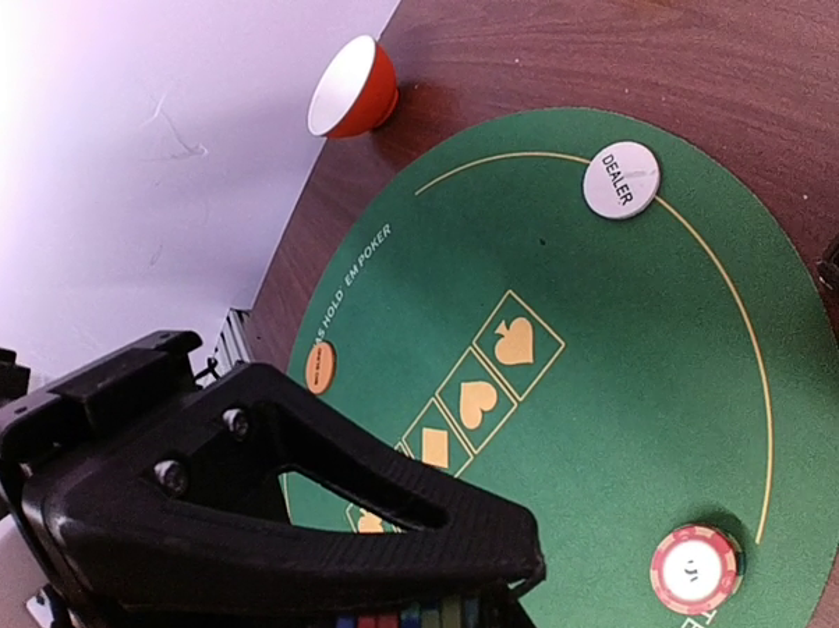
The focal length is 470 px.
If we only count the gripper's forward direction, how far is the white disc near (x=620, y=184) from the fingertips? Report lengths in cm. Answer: Around 18.3 cm to go.
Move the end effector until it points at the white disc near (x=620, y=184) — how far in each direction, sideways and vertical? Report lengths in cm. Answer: Move 12.0 cm right and 6.8 cm up.
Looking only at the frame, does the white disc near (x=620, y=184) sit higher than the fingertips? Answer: Yes.
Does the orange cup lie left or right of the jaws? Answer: It's left for the orange cup.
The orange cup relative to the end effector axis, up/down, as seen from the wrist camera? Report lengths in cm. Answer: Move 12.9 cm up.
